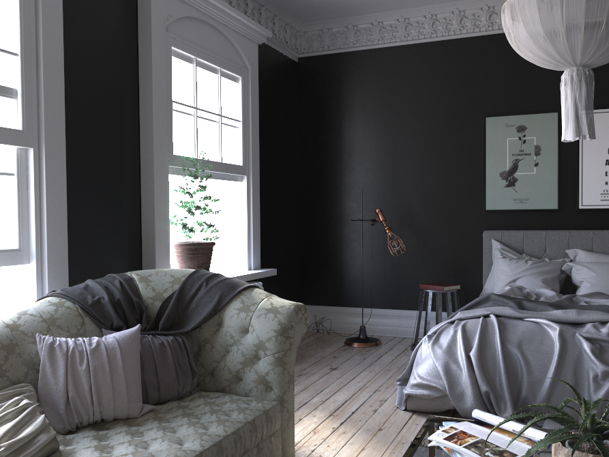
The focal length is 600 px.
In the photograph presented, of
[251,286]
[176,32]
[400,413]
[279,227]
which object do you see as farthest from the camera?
[279,227]

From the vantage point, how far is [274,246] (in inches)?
282

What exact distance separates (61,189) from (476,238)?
472cm

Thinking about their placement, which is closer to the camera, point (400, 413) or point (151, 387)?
point (151, 387)

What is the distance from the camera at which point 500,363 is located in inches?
164

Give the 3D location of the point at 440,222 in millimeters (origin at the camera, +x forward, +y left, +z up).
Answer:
(7156, -1615, 76)

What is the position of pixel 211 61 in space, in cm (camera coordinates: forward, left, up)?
(567, 87, 155)

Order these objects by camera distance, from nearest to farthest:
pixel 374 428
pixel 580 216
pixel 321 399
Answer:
pixel 374 428
pixel 321 399
pixel 580 216

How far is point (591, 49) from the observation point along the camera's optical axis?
305 centimetres

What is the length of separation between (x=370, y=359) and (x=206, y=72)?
326 cm

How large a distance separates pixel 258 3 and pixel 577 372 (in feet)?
16.1

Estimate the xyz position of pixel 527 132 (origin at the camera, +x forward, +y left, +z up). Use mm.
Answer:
(6718, -2474, 1062)

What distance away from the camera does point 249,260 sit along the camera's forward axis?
6.35 meters

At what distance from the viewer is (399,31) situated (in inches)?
285

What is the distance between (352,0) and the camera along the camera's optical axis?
270 inches

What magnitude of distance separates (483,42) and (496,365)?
4168 millimetres

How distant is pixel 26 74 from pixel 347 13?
4519 millimetres

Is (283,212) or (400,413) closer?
(400,413)

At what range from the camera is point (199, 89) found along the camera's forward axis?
18.1 ft

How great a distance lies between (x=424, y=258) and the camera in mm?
7236

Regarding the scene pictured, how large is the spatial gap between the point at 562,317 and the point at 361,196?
3.48 meters

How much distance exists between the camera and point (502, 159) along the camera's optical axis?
6826mm

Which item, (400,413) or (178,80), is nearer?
(400,413)
